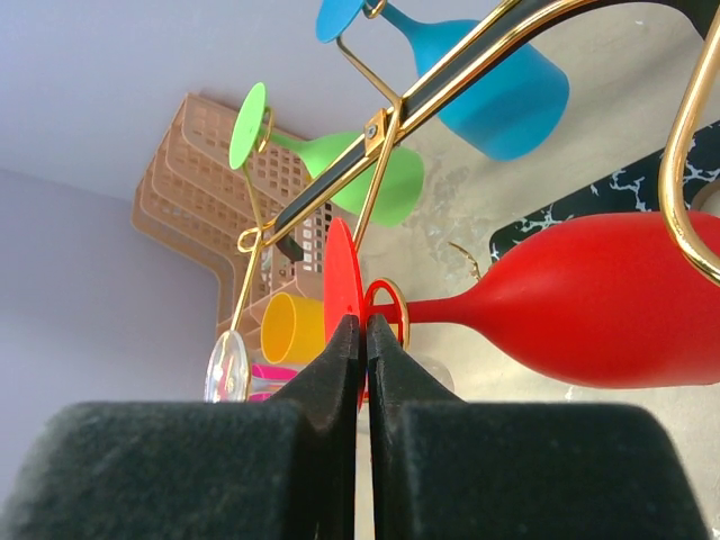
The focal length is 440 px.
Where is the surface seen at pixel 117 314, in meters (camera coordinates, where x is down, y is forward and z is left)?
(0.074, 0.840, 0.480)

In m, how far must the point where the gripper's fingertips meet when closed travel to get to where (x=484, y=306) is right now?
0.056

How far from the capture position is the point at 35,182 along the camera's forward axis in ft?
2.693

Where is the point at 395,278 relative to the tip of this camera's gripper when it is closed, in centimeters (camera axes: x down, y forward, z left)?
(-1.2, 47.3, -4.0)

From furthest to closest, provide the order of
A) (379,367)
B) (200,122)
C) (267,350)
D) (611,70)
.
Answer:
(200,122), (267,350), (611,70), (379,367)

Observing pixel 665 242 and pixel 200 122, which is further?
pixel 200 122

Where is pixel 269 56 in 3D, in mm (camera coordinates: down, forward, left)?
(-304, 608, 136)

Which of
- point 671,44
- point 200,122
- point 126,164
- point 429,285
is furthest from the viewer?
point 126,164

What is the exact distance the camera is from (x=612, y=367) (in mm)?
170

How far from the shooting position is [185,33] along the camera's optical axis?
569mm

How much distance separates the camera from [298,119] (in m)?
0.726

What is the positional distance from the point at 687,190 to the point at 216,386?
374 mm

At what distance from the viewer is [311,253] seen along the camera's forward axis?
0.698m

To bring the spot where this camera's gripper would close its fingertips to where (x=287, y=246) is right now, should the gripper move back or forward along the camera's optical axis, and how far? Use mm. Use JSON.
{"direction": "forward", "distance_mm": 173}

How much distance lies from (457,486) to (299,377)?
0.065 metres

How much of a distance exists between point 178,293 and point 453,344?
64.6cm

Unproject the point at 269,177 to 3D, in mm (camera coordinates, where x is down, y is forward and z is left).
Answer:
(-155, 694, 154)

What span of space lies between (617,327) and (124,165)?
0.875 m

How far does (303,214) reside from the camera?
0.270 meters

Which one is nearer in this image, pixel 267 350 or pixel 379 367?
pixel 379 367

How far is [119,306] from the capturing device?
846mm

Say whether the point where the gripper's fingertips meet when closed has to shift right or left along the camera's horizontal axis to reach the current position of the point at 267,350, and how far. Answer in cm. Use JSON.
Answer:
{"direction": "left", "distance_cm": 11.9}

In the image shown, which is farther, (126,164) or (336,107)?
(126,164)

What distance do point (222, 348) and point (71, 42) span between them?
541 millimetres

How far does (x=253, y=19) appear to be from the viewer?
1.823 ft

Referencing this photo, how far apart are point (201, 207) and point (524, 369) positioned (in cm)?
60.0

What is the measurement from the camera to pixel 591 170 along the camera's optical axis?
421 mm
